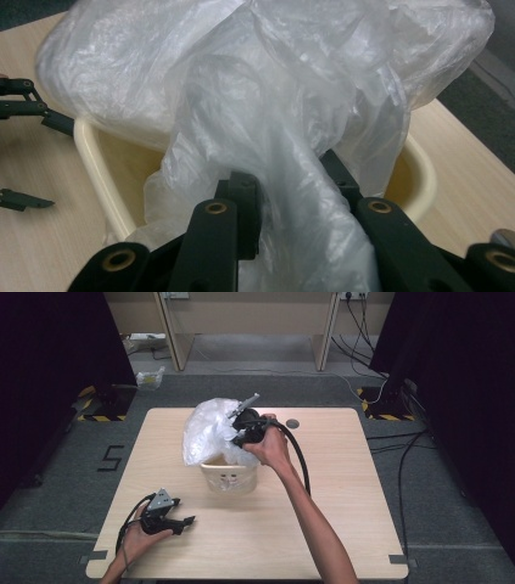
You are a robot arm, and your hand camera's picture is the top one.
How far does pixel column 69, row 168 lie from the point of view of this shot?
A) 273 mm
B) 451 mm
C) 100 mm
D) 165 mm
A)
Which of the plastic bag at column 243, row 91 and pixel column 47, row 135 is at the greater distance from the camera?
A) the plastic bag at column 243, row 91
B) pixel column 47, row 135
B)
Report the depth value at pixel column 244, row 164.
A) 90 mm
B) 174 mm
A)
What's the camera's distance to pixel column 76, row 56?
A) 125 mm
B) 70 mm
A)
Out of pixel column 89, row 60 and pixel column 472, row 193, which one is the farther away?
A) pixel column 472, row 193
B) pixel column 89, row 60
A)
